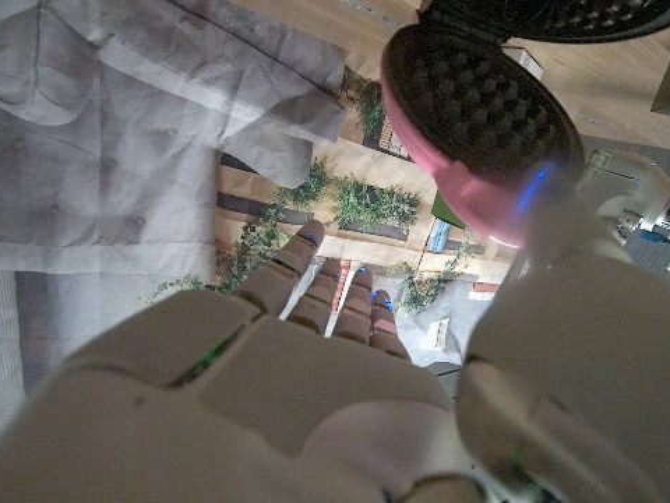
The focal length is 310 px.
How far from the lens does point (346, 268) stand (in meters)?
0.81

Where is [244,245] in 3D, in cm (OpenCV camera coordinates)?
(-18.4, -1.1, 69.4)

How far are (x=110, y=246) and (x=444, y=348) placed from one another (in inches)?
40.30

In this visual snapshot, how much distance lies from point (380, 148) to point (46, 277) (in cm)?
65.1

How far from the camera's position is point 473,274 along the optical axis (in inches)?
40.71

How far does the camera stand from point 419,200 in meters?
0.81

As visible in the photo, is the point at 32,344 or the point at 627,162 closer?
the point at 627,162

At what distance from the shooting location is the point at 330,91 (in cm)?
64.7

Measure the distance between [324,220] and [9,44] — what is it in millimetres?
509

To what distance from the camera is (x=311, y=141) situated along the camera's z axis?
657 millimetres

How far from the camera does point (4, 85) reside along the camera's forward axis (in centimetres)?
49.9

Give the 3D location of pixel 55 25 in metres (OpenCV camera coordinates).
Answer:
(-0.376, -0.284, 0.495)

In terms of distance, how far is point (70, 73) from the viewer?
51.5 centimetres

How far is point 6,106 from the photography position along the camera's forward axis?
0.51 metres

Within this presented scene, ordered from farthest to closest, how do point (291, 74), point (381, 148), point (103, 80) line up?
point (381, 148) → point (291, 74) → point (103, 80)

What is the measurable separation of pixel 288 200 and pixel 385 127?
0.870 ft

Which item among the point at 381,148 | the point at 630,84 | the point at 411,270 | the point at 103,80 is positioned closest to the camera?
the point at 630,84

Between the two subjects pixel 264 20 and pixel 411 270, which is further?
pixel 411 270

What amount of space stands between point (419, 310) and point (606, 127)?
25.07 inches

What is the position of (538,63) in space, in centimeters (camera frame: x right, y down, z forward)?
(24.9, -21.2, 35.8)

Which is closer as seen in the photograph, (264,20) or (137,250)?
(264,20)

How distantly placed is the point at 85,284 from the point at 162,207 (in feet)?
0.60

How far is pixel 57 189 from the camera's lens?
0.56 metres
